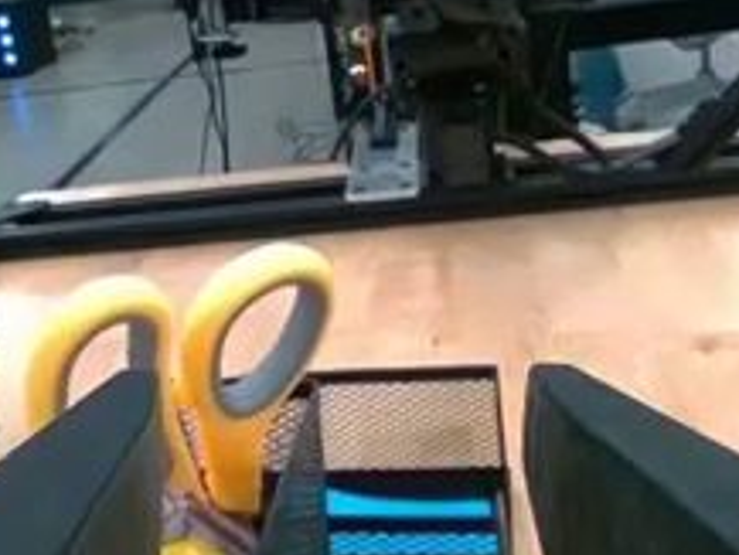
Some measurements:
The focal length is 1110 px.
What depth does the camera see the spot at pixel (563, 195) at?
75.7 cm.
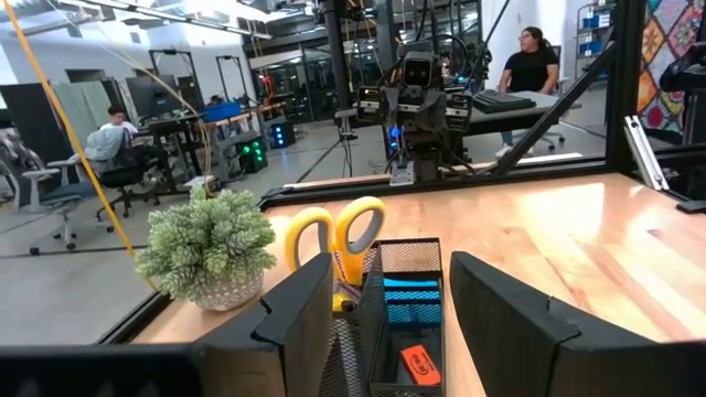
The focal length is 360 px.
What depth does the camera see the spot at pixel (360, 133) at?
132.2 cm.
